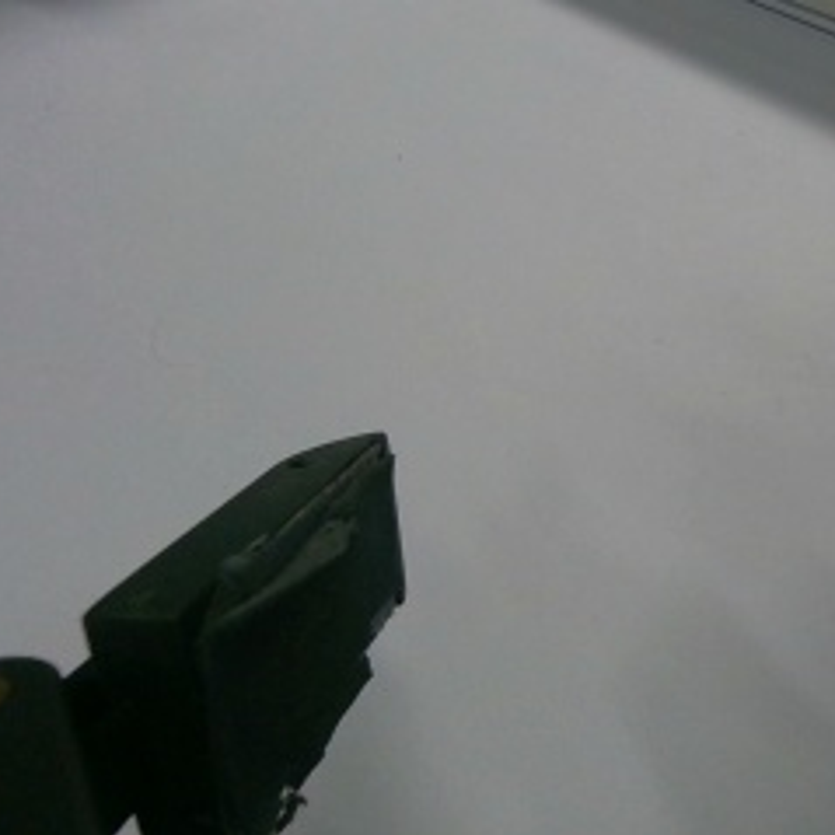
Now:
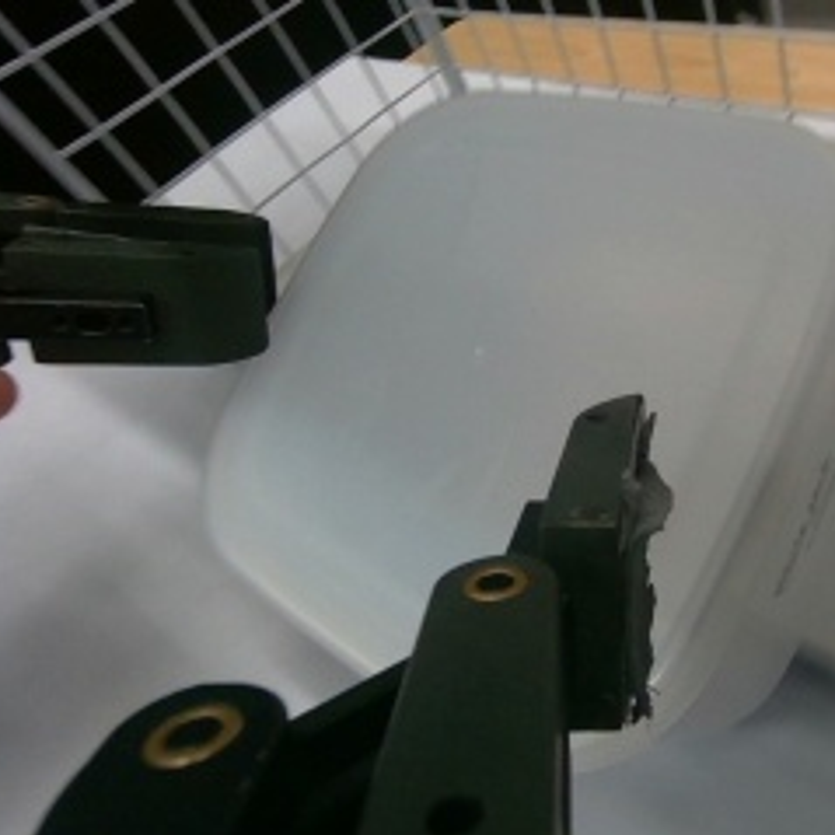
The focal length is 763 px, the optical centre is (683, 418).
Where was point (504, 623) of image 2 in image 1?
on the gripper
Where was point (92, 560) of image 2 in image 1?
out of view
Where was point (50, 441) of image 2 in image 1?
out of view
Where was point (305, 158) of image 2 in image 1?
out of view
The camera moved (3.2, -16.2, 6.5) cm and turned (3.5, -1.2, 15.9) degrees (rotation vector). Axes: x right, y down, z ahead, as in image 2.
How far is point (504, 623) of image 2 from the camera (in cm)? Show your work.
In image 1: it moves with the camera, so can't triangulate
Depth ~ 5.9 cm
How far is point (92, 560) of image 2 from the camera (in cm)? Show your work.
In image 1: out of view, so can't triangulate
Depth ~ 25.0 cm
